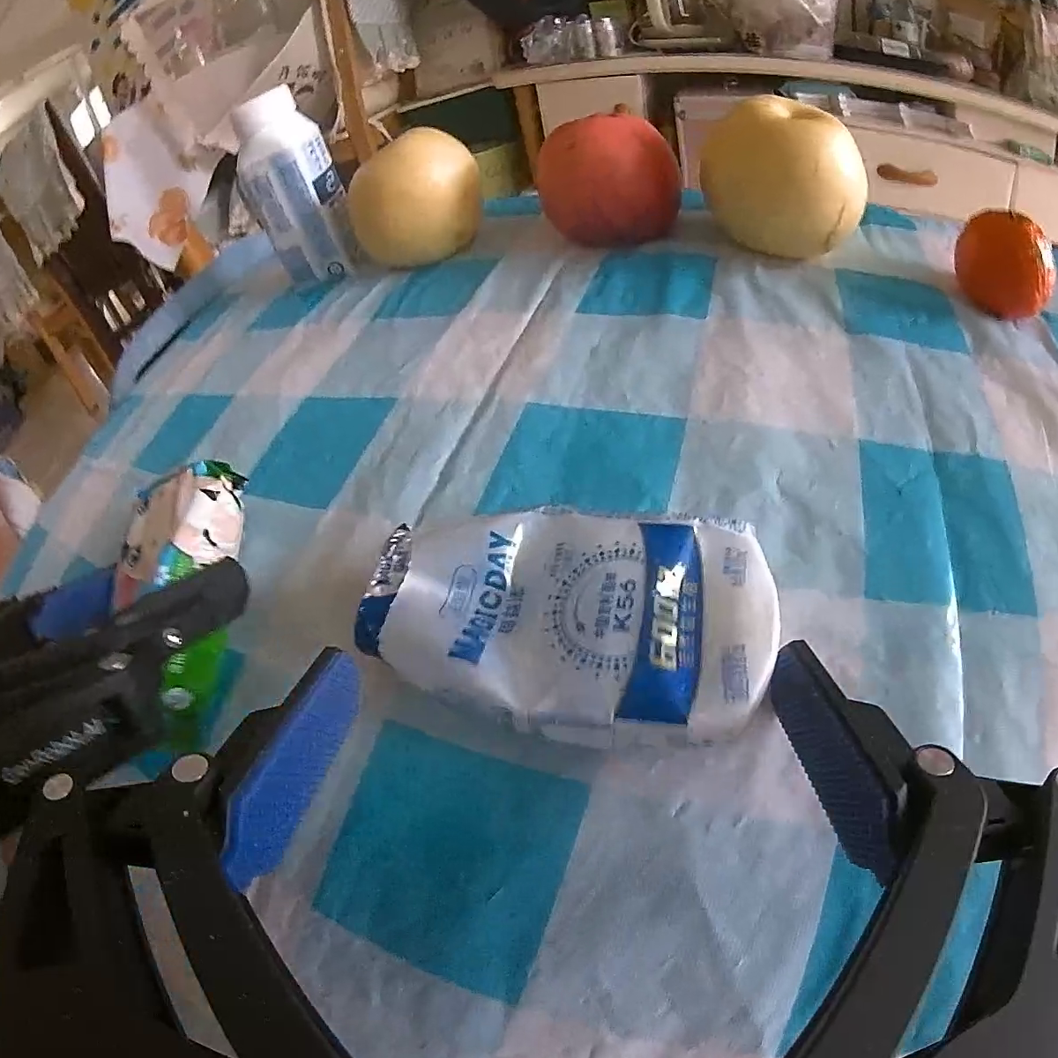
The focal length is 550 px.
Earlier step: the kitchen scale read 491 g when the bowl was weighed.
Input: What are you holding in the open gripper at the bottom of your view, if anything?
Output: Nothing is clearly gripped yet.
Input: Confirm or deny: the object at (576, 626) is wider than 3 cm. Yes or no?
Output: yes
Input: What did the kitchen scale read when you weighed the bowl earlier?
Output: The kitchen scale read 491 g.
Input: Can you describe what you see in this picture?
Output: A white and blue packet lies between gripper jaws on a blue and white checked tablecloth, with a green package to the left, and a white bottle and several round fruits or gourds towards the back.
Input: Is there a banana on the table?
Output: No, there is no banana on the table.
